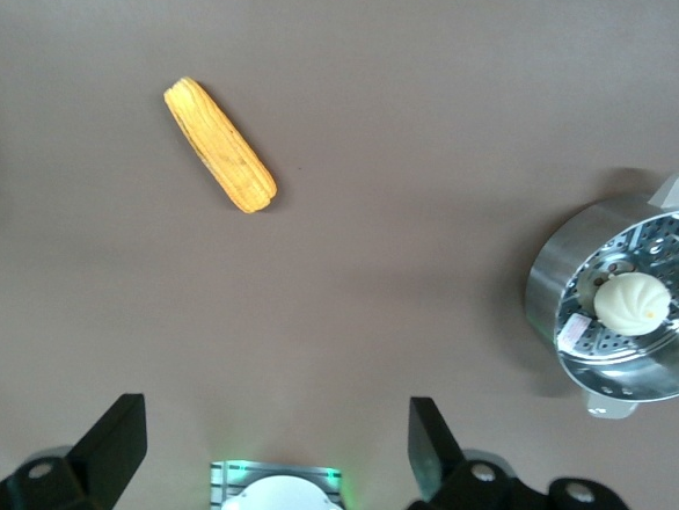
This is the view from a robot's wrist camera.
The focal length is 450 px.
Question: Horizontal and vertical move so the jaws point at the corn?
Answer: left 8.0 centimeters and up 12.6 centimeters

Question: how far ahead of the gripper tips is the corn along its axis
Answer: 31.1 centimeters

